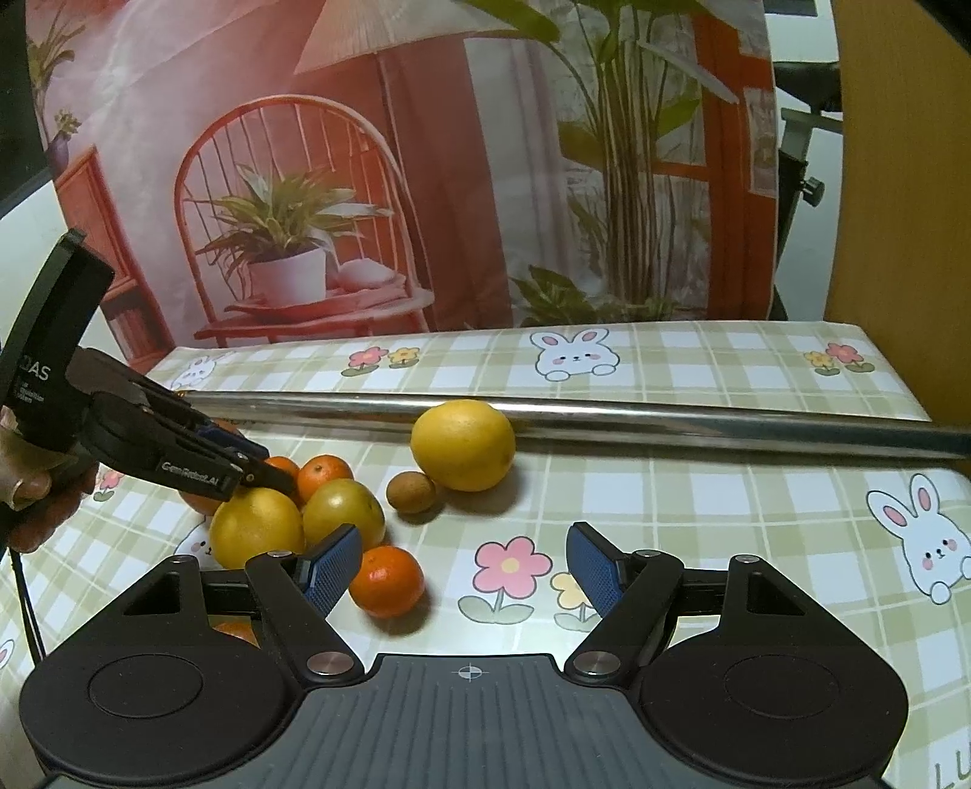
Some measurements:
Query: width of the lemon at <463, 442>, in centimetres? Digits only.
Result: 6.0
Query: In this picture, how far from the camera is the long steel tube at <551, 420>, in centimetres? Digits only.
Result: 27.8
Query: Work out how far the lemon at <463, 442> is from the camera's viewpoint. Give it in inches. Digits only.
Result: 9.6
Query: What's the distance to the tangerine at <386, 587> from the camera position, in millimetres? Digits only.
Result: 202
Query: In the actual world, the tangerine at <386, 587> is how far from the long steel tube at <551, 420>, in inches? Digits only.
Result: 5.6
